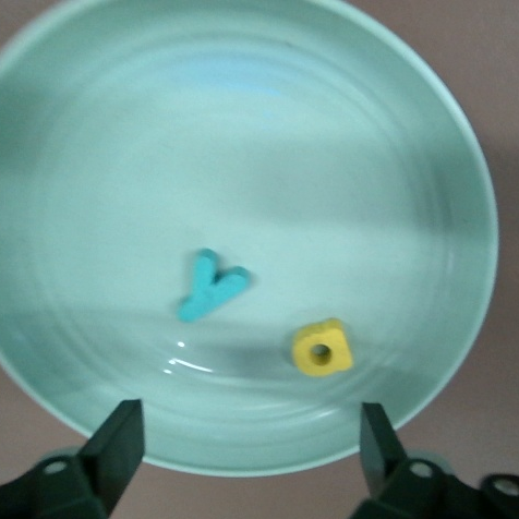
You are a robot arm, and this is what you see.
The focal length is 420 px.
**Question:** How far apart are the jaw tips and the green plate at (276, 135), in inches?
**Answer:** It measures 4.2 inches.

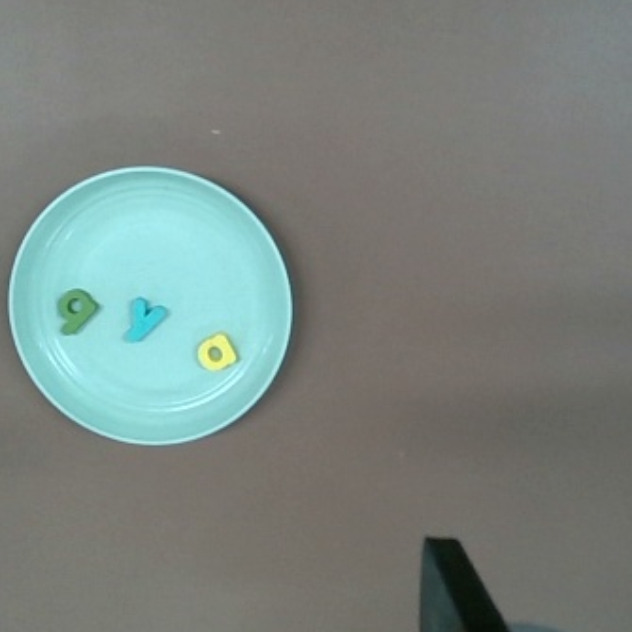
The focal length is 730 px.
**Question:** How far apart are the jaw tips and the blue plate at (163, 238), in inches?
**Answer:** It measures 14.6 inches.

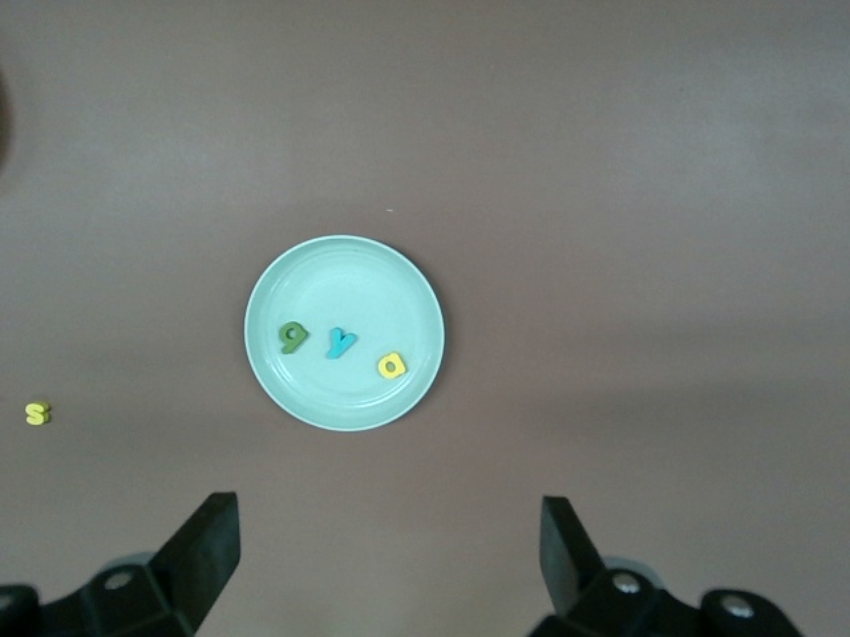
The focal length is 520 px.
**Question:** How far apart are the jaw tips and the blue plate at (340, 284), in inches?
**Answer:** It measures 14.7 inches.

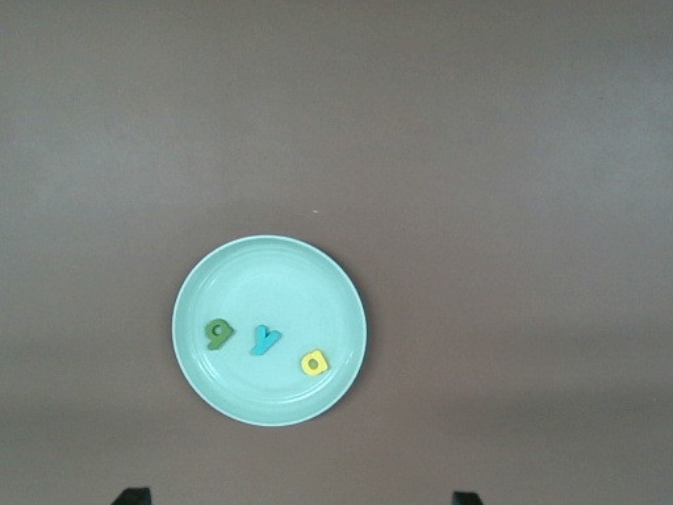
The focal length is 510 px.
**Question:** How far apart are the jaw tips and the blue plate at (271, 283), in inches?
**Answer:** It measures 14.9 inches.

